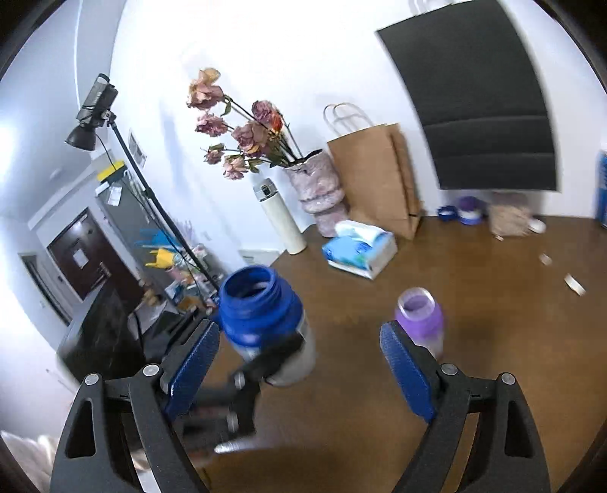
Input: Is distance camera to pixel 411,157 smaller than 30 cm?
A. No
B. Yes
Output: A
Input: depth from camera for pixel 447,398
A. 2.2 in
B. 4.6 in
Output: A
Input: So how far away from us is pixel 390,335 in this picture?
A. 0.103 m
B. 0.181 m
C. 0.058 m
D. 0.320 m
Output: A
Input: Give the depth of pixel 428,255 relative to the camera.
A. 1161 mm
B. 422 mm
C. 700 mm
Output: B
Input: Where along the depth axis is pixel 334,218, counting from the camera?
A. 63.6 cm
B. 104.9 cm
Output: A
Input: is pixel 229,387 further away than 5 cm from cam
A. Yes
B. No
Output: A
